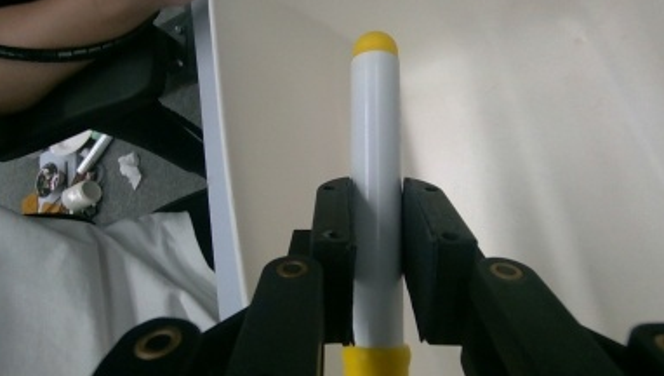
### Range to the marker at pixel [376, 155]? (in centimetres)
9.9 centimetres from the camera.

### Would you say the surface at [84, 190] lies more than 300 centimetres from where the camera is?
nope

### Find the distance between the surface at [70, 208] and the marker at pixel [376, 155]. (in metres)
Somewhere around 1.538 metres.

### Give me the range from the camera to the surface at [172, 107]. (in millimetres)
Approximately 1321 millimetres.

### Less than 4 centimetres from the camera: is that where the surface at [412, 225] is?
nope

